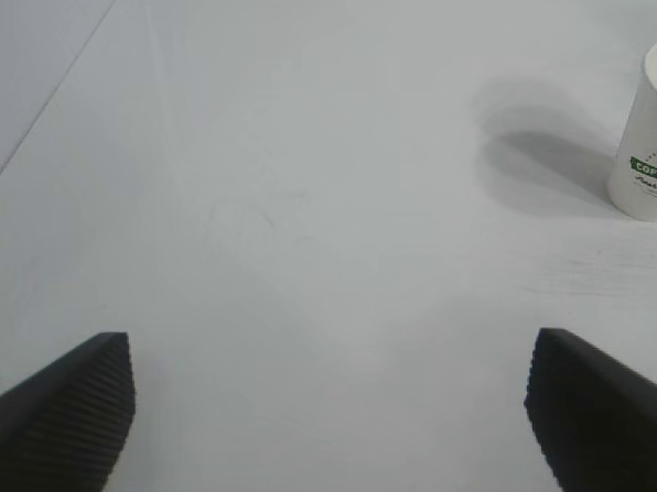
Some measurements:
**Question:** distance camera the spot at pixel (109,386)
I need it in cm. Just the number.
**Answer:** 11.2

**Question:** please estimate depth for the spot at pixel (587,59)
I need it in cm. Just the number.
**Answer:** 54.0

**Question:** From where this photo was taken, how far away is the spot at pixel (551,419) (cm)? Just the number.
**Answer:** 11.4

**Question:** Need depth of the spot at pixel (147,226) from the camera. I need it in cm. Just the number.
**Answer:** 45.9

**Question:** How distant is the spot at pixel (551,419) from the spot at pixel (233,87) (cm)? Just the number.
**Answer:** 48.8

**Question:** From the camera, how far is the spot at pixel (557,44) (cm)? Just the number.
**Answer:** 55.5

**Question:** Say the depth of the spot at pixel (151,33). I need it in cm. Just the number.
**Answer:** 59.7

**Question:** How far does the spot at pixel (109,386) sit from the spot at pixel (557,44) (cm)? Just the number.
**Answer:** 56.5

